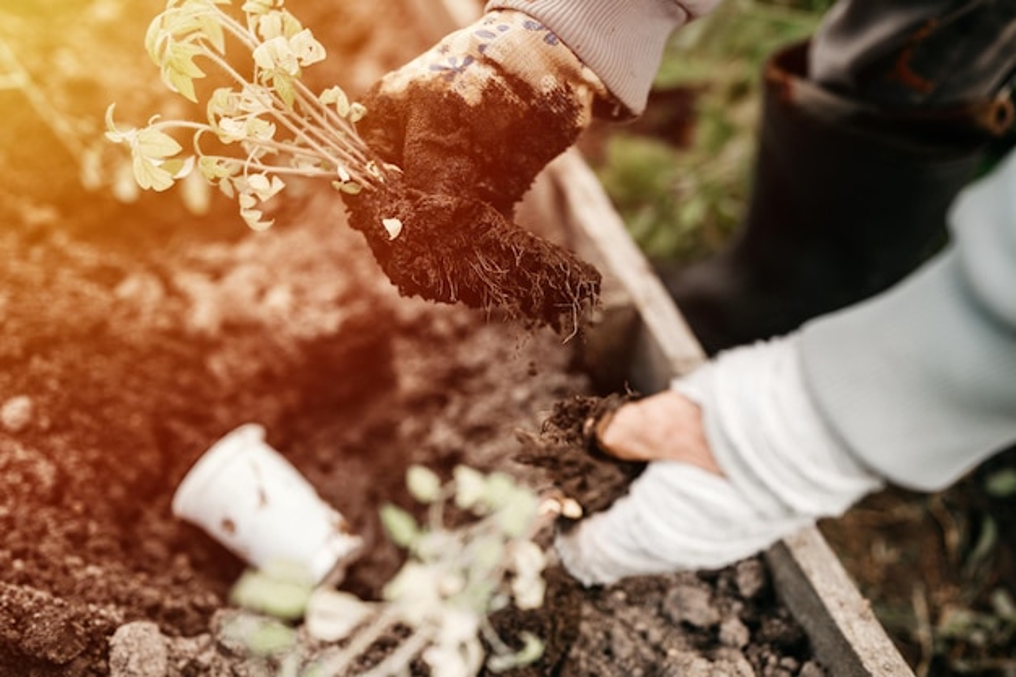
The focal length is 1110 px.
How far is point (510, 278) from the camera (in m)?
0.525
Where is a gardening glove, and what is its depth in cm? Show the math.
Location: (476, 169)
Opposite edges: (469, 302), (489, 13)
Size in pixels = √((489 − 469)² + (302 − 13)²) = 290 px
Actual size ≈ 13.3 cm
Depth = focal length × actual size / size in pixels = 1110 × 13.3 / 290 = 50.9 cm
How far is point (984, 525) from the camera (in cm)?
82.8
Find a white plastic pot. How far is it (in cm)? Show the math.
Location: (263, 507)
Opposite edges: (195, 463), (351, 560)
Size in pixels = √((351 − 195)² + (560 − 463)²) = 184 px
Actual size ≈ 10.5 cm
Depth = focal length × actual size / size in pixels = 1110 × 10.5 / 184 = 63.3 cm
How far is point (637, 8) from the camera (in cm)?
52.7
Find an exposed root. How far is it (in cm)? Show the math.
Location: (476, 258)
Opposite edges: (349, 210), (593, 304)
Size in pixels = √((593 − 349)² + (304 − 210)²) = 261 px
Actual size ≈ 12.1 cm
Depth = focal length × actual size / size in pixels = 1110 × 12.1 / 261 = 51.5 cm
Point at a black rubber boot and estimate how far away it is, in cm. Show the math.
Location: (830, 206)
Opposite edges: (693, 327), (1005, 99)
Size in pixels = √((1005 − 693)² + (327 − 99)²) = 386 px
Actual size ≈ 27.6 cm
Depth = focal length × actual size / size in pixels = 1110 × 27.6 / 386 = 79.4 cm
